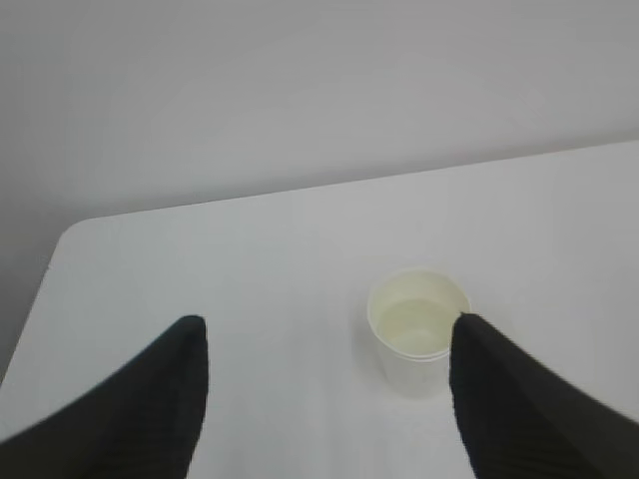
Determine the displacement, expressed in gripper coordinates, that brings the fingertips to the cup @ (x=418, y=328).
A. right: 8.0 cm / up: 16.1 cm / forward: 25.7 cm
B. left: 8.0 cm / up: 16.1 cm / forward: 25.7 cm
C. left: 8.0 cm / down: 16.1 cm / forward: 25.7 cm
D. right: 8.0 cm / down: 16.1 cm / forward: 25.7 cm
D
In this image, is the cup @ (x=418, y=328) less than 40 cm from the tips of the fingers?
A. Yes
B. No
A
